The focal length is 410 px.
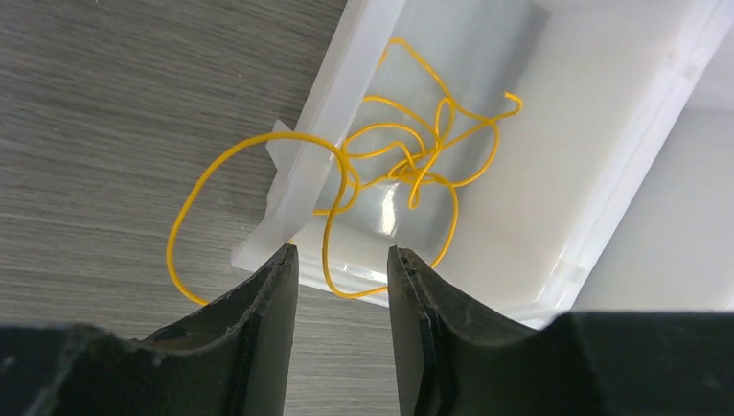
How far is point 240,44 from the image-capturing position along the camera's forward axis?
0.178 metres

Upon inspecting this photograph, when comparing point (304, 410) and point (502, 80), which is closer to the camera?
point (502, 80)

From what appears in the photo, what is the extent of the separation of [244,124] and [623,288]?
241mm

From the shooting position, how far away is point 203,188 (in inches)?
7.55

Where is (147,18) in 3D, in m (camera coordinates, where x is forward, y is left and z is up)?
(0.164, 0.090, 0.077)

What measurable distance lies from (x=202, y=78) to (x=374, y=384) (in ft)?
0.664

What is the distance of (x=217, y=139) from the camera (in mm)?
187

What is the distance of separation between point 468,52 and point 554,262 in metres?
0.111

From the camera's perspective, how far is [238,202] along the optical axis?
19.9 cm

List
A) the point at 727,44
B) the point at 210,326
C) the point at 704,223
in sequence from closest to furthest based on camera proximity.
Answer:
the point at 210,326
the point at 727,44
the point at 704,223

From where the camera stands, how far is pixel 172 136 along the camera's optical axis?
18.1 cm

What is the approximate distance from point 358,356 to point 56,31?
0.715 feet

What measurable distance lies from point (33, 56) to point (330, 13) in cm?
12.1

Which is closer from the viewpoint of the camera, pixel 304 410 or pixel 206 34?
pixel 206 34

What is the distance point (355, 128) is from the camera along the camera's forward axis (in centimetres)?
20.4

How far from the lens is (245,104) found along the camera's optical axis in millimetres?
186

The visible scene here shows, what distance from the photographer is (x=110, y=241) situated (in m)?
0.186

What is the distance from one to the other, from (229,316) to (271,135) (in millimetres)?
119

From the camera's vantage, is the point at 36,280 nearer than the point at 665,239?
Yes

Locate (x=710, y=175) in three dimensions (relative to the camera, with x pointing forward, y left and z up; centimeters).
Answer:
(23.5, -19.3, 1.8)

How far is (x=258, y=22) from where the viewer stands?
0.582 ft

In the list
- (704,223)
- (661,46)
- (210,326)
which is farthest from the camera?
(704,223)

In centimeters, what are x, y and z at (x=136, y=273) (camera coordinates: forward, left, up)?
(19.4, 11.0, -3.1)
